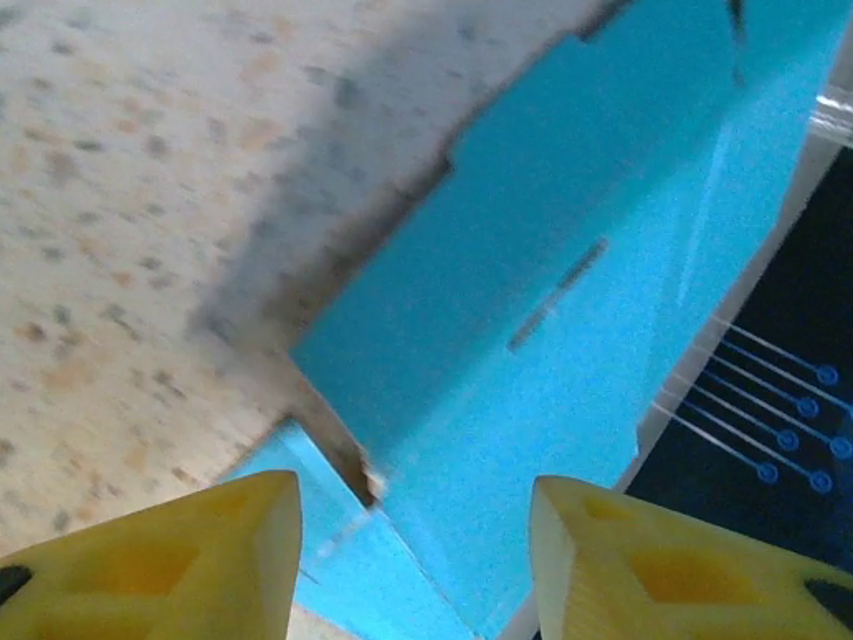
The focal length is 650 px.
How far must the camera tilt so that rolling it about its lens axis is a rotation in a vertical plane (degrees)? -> 27°
